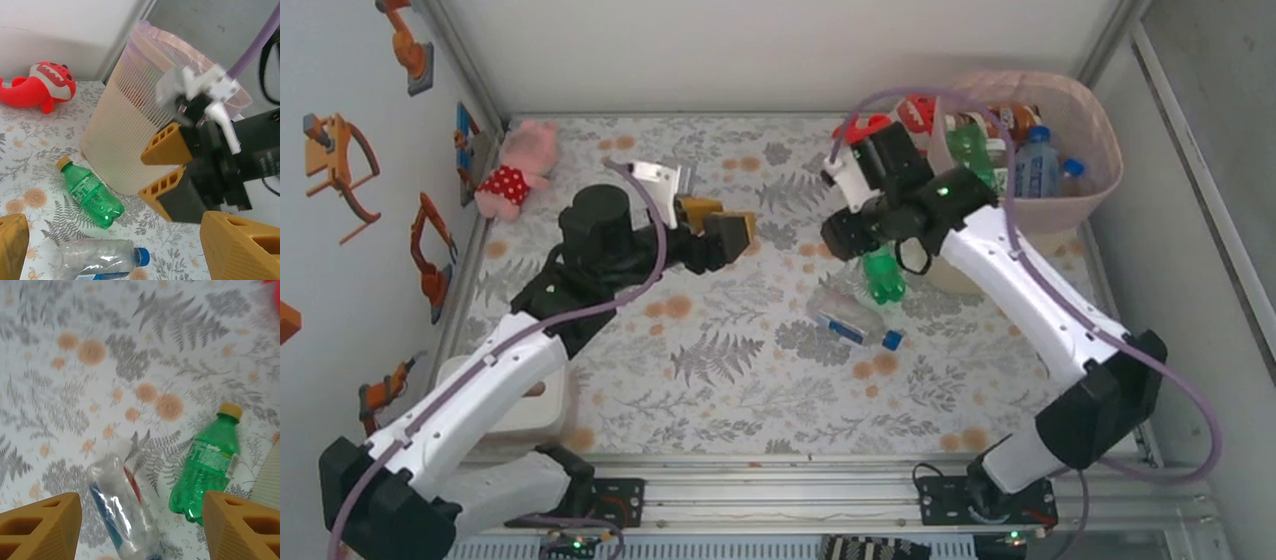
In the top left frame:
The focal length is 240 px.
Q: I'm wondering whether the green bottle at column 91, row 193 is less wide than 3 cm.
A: Nope.
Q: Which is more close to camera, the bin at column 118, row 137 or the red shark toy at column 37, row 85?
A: The bin is nearer.
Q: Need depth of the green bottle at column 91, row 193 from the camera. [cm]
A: The depth is 43.1 cm.
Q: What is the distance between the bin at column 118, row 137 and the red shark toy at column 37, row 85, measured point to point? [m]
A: Around 0.241 m.
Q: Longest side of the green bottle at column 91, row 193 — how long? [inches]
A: It measures roughly 6.0 in.
